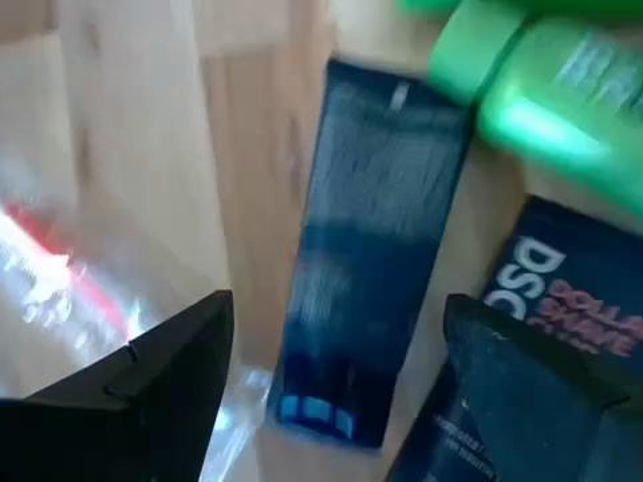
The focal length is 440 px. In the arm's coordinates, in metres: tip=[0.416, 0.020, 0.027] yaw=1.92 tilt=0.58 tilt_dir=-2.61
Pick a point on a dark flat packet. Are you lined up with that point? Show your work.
Dark flat packet: at (366, 229)
Going straight down, the gripper lands at: (341, 321)
Error right in the image ≈ 0.007 m
Error up in the image ≈ 0.020 m
Image right, in the arm's axes = (cos(yaw), sin(yaw)) = (cos(1.92), sin(1.92)) = (-0.342, 0.940)
Image up, in the arm's axes = (-sin(yaw), cos(yaw)) = (-0.940, -0.342)
Move = error right * image right + error up * image up = 0.007 * (-0.342, 0.940) + 0.020 * (-0.940, -0.342) = (-0.021, 0.000) m
New position = tip + move = (0.416, 0.020) + (-0.021, 0.000) = (0.395, 0.020) m
Distance to move = sqrt((-0.021)^2 + 0.000^2) = 0.021 m
Lined up (within 0.02 m)? 0.021 >= 0.02, so no
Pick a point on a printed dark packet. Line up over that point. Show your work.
Printed dark packet: at (567, 322)
Going straight down, the gripper lands at: (341, 321)
Error right in the image ≈ 0.053 m
Error up in the image ≈ -0.001 m
Image right, in the arm's axes = (cos(yaw), sin(yaw)) = (cos(1.92), sin(1.92)) = (-0.342, 0.940)
Image up, in the arm's axes = (-sin(yaw), cos(yaw)) = (-0.940, -0.342)
Move = error right * image right + error up * image up = 0.053 * (-0.342, 0.940) + (-0.001) * (-0.940, -0.342) = (-0.017, 0.050) m
New position = tip + move = (0.416, 0.020) + (-0.017, 0.050) = (0.399, 0.070) m
Distance to move = sqrt((-0.017)^2 + 0.050^2) = 0.053 m
Lined up before moving (within 0.02 m)? 0.053 >= 0.02, so no
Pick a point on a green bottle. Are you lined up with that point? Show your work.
Green bottle: at (595, 93)
Going straight down, the gripper lands at: (341, 321)
Error right in the image ≈ 0.056 m
Error up in the image ≈ 0.047 m
Image right, in the arm's axes = (cos(yaw), sin(yaw)) = (cos(1.92), sin(1.92)) = (-0.342, 0.940)
Image up, in the arm's axes = (-sin(yaw), cos(yaw)) = (-0.940, -0.342)
Move = error right * image right + error up * image up = 0.056 * (-0.342, 0.940) + 0.047 * (-0.940, -0.342) = (-0.063, 0.037) m
New position = tip + move = (0.416, 0.020) + (-0.063, 0.037) = (0.353, 0.057) m
Distance to move = sqrt((-0.063)^2 + 0.037^2) = 0.073 m
Lined up (within 0.02 m)? 0.073 >= 0.02, so no
